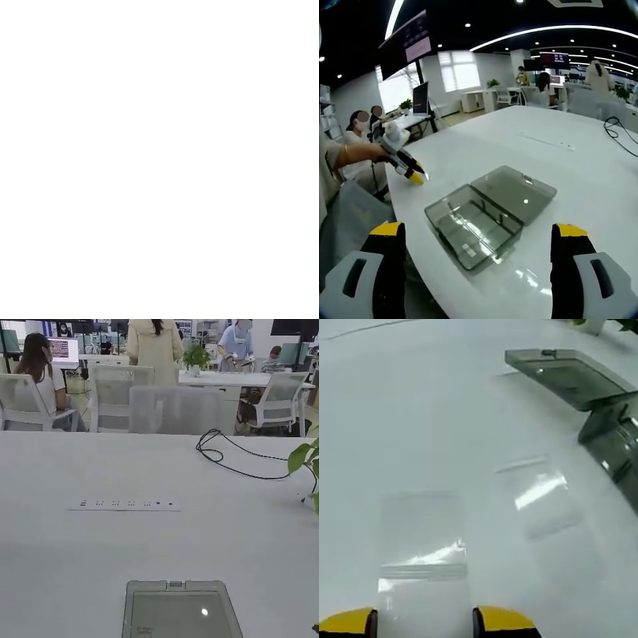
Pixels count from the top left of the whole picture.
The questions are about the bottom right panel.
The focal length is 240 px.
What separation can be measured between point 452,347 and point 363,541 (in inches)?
11.38

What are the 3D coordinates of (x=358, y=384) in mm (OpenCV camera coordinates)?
(-125, -108, 223)

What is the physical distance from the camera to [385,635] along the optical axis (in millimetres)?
101

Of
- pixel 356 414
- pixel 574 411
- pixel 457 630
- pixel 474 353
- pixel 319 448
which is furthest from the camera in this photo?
pixel 474 353

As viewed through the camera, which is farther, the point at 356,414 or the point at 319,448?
the point at 356,414

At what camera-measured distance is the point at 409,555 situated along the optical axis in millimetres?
131

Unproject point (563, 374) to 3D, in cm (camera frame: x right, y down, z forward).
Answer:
(10.7, -12.3, 25.5)

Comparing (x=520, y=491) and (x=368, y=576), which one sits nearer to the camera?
(x=368, y=576)

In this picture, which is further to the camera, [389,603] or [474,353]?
[474,353]

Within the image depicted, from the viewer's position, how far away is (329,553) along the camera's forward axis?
0.391 ft

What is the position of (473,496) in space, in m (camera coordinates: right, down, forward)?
(-0.003, 0.012, 0.163)

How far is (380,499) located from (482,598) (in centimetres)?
9.1

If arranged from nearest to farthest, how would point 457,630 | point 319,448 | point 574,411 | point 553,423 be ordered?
point 457,630 → point 319,448 → point 553,423 → point 574,411

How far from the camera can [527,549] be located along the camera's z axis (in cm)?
14.8

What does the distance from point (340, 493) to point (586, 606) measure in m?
0.187

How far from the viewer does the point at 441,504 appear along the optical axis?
0.155m

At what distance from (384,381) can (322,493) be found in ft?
0.482

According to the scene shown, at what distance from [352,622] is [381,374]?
0.821ft

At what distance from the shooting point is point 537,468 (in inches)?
7.49

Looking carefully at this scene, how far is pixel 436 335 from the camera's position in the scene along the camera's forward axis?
1.086 ft

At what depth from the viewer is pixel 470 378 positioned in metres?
0.256

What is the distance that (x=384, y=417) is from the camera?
0.196m

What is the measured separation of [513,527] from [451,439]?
86 mm
